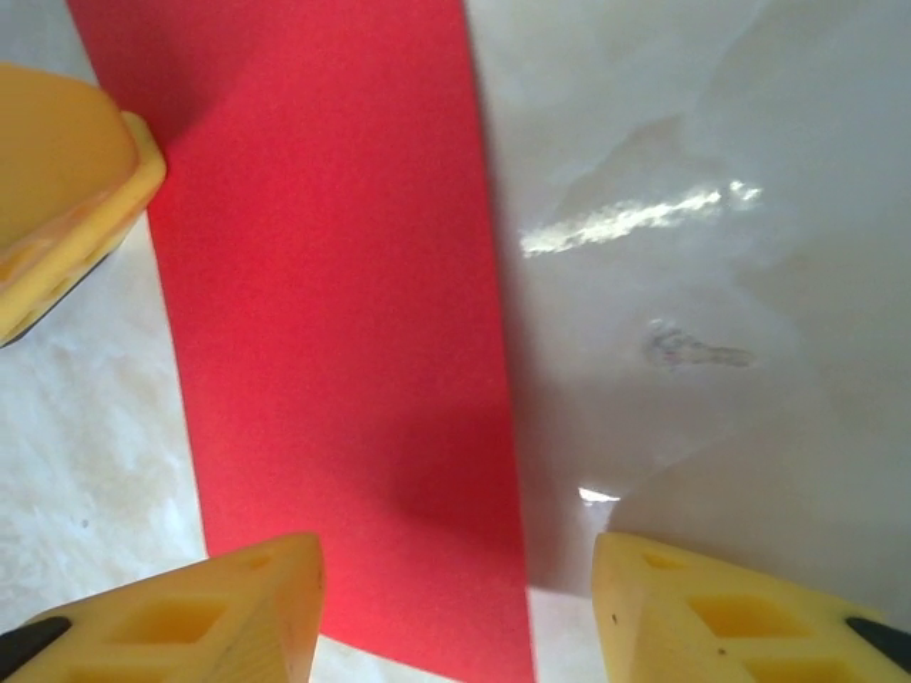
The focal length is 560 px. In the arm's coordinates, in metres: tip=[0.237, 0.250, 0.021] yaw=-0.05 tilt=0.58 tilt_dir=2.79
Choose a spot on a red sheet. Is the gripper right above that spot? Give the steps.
Red sheet: at (320, 212)
Going straight down, the gripper lands at: (496, 520)
Gap right in the picture ≈ -0.038 m
Gap up in the picture ≈ 0.055 m
Picture right, in the arm's axes = (cos(yaw), sin(yaw)) = (cos(-0.05), sin(-0.05)) = (0.999, -0.050)
Picture up, in the arm's axes = (-sin(yaw), cos(yaw)) = (0.050, 0.999)
Move = gap right × picture right + gap up × picture up = -0.038 × (0.999, -0.050) + 0.055 × (0.050, 0.999) = (-0.035, 0.057) m
Target = tip + move = (0.237, 0.250) + (-0.035, 0.057) = (0.202, 0.307) m
Distance to move = √((-0.035)² + 0.057²) = 0.067 m
Lined up (within 0.02 m)? 0.067 ≥ 0.02, so no
